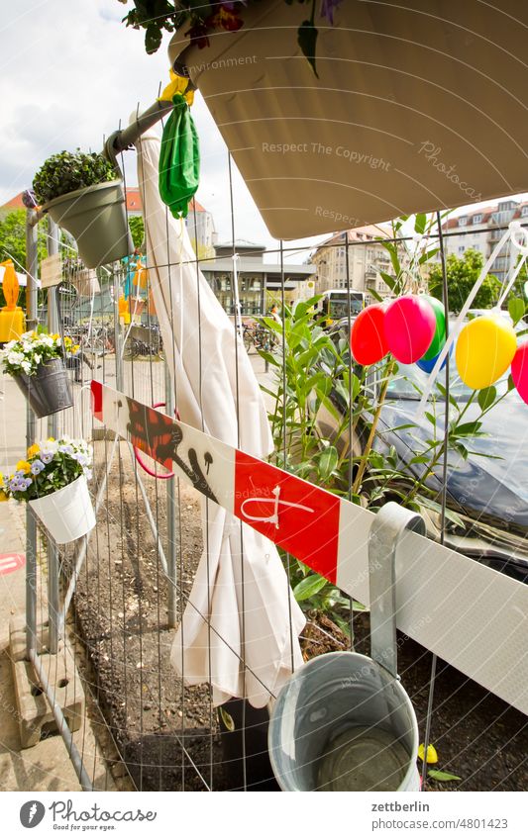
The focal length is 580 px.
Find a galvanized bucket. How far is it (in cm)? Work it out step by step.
Pixel: (354, 696)
Endpoints: (328, 789), (401, 508)
Size in pixels = √((401 − 328)² + (789 − 508)²) = 290 px
True size ≈ 30.2 cm
Distance = focal length × true size ÷ size in pixels = 580 × 30.2 ÷ 290 = 60.4 cm
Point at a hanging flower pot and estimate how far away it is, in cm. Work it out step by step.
Pixel: (86, 205)
Endpoints: (56, 154), (119, 258)
Size in pixels = √((119 − 56)² + (258 − 154)²) = 122 px
True size ≈ 22.6 cm
Distance = focal length × true size ÷ size in pixels = 580 × 22.6 ÷ 122 = 107.4 cm
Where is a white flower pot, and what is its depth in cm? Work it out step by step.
Pixel: (66, 512)
Endpoints: (48, 529), (88, 492)
Size in pixels = √((88 − 48)² + (529 − 492)²) = 54 px
True size ≈ 12.8 cm
Distance = focal length × true size ÷ size in pixels = 580 × 12.8 ÷ 54 = 137.5 cm
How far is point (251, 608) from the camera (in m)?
1.001
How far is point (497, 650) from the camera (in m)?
0.506
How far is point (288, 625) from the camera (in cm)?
101.8
